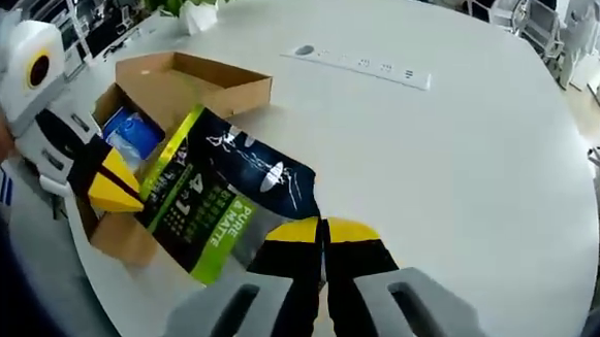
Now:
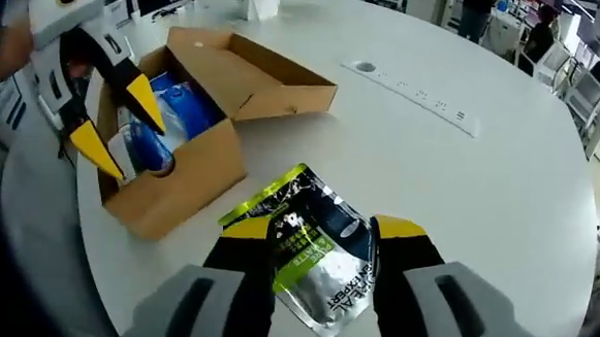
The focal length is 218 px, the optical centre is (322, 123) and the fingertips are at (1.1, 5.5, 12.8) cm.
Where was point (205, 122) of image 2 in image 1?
[156, 144]
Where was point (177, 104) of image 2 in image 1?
[130, 135]
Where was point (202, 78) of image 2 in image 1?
[147, 105]
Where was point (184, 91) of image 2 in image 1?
[134, 121]
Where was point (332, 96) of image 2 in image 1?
[268, 88]
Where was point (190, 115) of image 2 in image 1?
[143, 141]
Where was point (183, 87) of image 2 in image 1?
[133, 117]
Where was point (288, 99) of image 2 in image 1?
[226, 102]
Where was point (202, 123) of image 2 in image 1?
[154, 145]
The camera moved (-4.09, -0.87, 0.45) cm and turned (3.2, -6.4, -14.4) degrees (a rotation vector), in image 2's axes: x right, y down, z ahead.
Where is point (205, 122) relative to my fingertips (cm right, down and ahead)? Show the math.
Same point in image 1: (156, 144)
Lens distortion: too large to triangulate
Depth ≈ 21.2 cm
Right of the camera ≈ -12.6 cm
Down from the camera ≈ -0.1 cm
Offset = (right, down, depth) − fingertips = (-12.6, -0.1, 21.2) − (1.1, 5.5, 12.8) = (-13.7, -5.6, 8.4) cm
Between the fingers? no
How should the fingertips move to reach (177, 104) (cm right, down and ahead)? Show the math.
Same point in image 1: (130, 135)
Lens distortion: too large to triangulate
Depth ≈ 20.5 cm
Right of the camera ≈ -16.3 cm
Down from the camera ≈ -2.1 cm
Offset = (right, down, depth) − fingertips = (-16.3, -2.1, 20.5) − (1.1, 5.5, 12.8) = (-17.4, -7.6, 7.7) cm
Between the fingers? no
